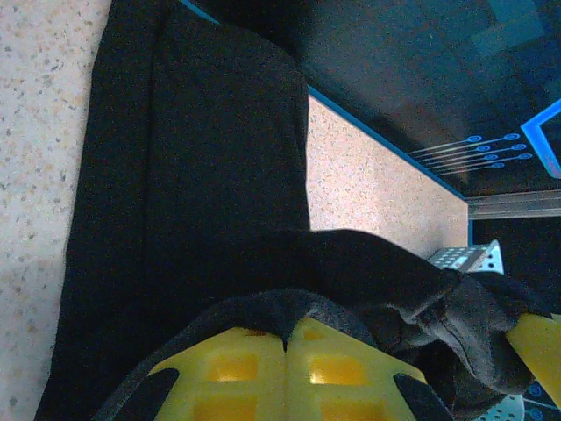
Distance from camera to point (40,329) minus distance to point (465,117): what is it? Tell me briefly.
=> Close to -8.7 in.
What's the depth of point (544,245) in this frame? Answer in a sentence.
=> It's 23.9 in away.
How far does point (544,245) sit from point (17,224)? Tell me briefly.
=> Roughly 29.6 in.
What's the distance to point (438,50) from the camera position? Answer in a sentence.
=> The depth is 11.9 in.
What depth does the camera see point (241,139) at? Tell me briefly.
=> 10.9 in, roughly.
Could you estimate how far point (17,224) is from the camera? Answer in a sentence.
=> It's roughly 7.0 in from the lens.
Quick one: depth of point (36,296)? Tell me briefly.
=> About 7.2 in from the camera.
